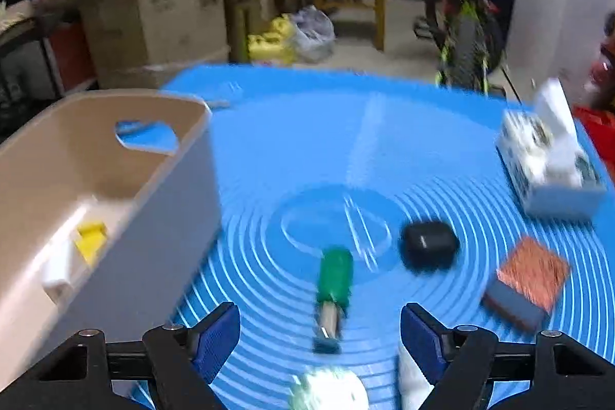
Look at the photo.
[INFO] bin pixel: 71,191
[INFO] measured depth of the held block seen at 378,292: Not found.
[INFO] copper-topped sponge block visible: YES.
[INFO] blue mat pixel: 431,140
